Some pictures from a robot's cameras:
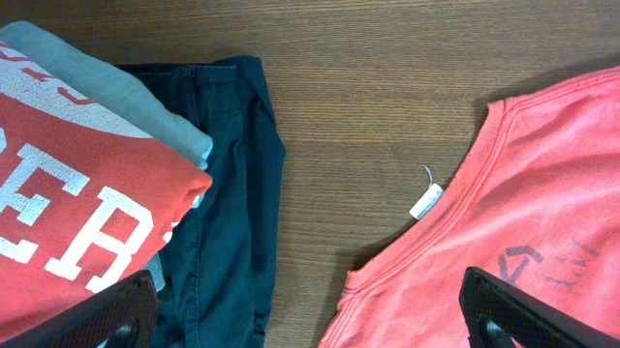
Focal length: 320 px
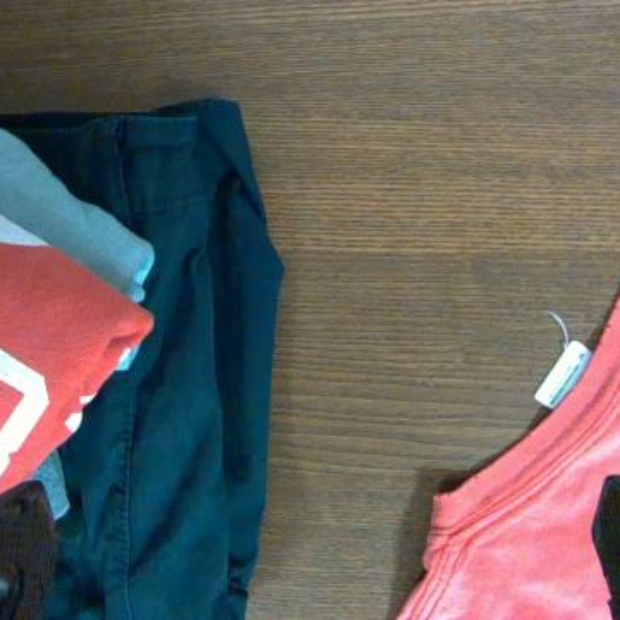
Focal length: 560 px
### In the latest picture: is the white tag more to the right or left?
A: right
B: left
A

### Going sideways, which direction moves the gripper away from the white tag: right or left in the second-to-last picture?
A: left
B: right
A

